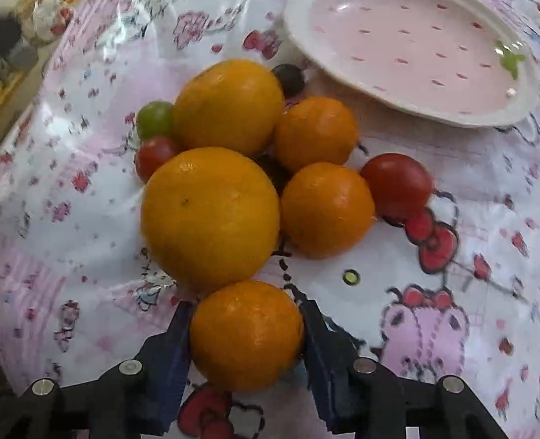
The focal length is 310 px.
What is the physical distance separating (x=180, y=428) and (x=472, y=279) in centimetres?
15.5

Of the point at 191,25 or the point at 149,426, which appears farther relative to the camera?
the point at 191,25

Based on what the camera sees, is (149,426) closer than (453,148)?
Yes

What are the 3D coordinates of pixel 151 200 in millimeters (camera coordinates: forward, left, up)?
(124, 51, 8)

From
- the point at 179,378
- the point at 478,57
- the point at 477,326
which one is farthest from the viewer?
the point at 478,57

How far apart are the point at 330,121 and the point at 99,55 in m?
0.207

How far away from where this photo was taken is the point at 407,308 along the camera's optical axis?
12.5cm

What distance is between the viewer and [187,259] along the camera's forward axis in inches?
4.56

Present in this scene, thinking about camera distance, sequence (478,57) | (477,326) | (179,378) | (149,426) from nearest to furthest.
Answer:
(149,426)
(179,378)
(477,326)
(478,57)

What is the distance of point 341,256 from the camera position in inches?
5.67

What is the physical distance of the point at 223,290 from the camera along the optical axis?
0.108 meters

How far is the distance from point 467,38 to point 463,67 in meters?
0.042

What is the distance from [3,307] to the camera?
141mm

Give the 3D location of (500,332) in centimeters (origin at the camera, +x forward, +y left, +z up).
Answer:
(10.7, -11.0, -5.1)

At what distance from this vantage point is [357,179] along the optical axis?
0.131 metres

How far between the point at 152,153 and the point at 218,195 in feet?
0.198

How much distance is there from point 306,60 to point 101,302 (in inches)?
7.92

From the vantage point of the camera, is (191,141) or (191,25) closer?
(191,141)

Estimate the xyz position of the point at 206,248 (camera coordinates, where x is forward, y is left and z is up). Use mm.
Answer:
(114, 24, -11)

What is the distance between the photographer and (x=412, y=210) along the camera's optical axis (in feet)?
0.450

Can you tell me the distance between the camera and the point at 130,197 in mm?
165

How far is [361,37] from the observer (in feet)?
0.665
